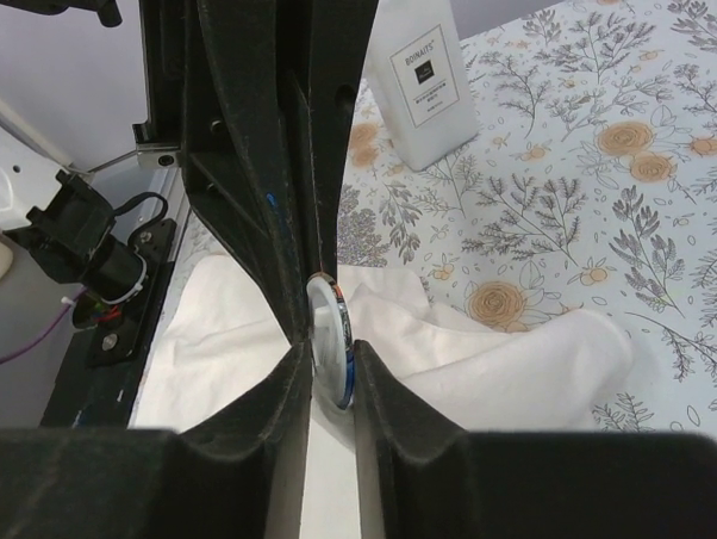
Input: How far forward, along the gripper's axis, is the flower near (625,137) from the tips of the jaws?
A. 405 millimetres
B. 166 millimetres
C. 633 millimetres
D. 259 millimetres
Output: D
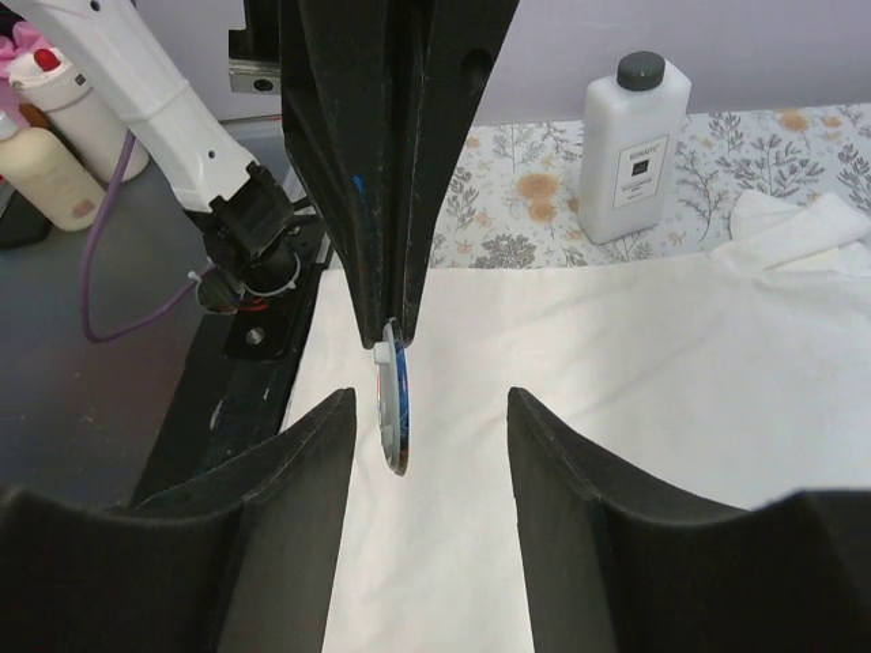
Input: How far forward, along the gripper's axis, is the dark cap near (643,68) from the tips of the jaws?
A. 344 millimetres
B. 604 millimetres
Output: A
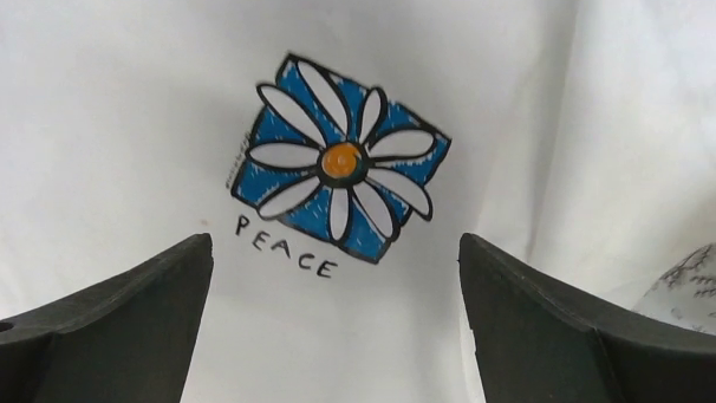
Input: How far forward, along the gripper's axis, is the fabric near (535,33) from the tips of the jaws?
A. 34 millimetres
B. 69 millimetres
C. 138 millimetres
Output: B
